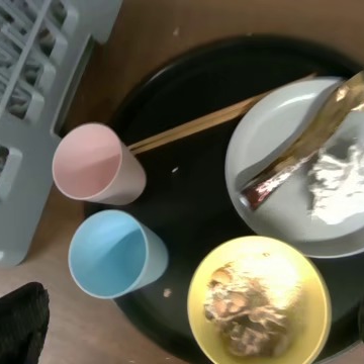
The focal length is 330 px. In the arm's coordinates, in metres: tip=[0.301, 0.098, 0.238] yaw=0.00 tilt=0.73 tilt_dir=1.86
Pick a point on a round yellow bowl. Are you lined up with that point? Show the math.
Round yellow bowl: pixel (258, 302)
Where the gripper would land if it went straight down: (263, 279)
Offset right in the image ~ -0.005 m
Offset up in the image ~ -0.021 m
Image right, in the arm's axes = (cos(yaw), sin(yaw)) = (cos(0.00), sin(0.00)) = (1.000, 0.000)
Image up, in the arm's axes = (-sin(yaw), cos(yaw)) = (0.000, 1.000)
Move = offset right * image right + offset up * image up = -0.005 * (1.000, 0.000) + (-0.021) * (0.000, 1.000) = (-0.005, -0.021) m
Goal = tip + move = (0.301, 0.098) + (-0.005, -0.021) = (0.296, 0.077) m
Length of the move = sqrt((-0.005)**2 + (-0.021)**2) = 0.022 m
Lined up (within 0.02 m)? 0.022 >= 0.02, so no
